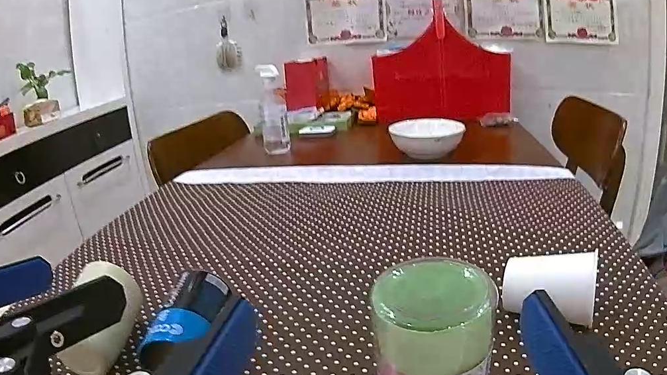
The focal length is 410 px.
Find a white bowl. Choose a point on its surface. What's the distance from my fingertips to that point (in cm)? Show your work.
Where the fingertips would meet: pixel (390, 303), depth ≈ 12.9 cm
White bowl: pixel (420, 138), depth ≈ 82.4 cm
Forward = object depth − fingertip depth = 82.4 − 12.9 = 69.5 cm
Right of the fingertips ≈ 6.5 cm
Down from the fingertips ≈ -14.3 cm
Straight-line distance = √(forward² + right² + down²) = √(69.5² + 6.5² + (-14.3)²) = 71.3 cm
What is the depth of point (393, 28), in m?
1.31
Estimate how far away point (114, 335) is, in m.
0.30
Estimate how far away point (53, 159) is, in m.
1.07
